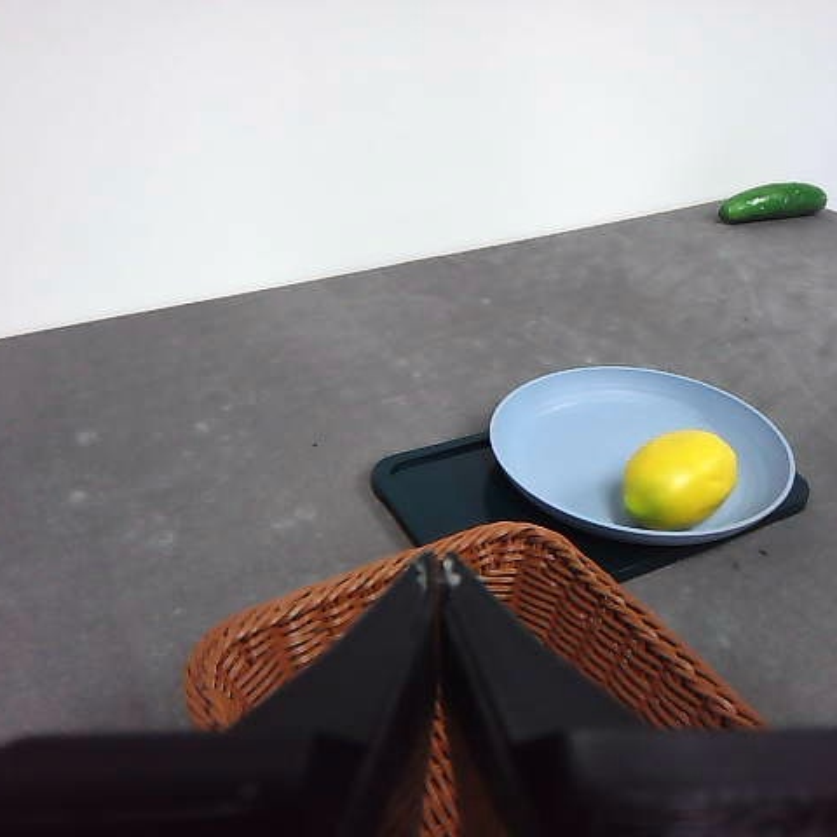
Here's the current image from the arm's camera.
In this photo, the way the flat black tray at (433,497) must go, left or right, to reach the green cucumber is right.
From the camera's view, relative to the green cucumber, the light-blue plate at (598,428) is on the left.
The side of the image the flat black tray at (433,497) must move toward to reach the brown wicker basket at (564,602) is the right.
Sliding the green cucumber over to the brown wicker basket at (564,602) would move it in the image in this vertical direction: down.
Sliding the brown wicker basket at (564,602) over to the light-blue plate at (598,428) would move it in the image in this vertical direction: up.
